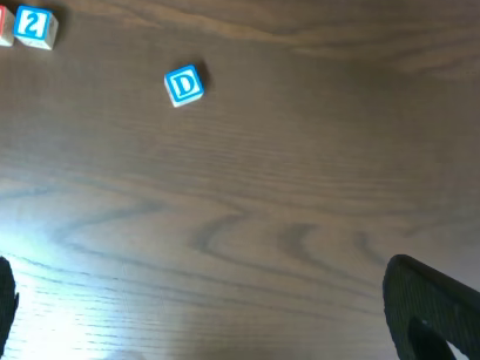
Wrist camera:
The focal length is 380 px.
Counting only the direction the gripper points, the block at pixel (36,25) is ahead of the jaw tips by 29.4 centimetres.
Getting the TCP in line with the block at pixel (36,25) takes 14.8 centimetres to the left and 2.8 centimetres up.
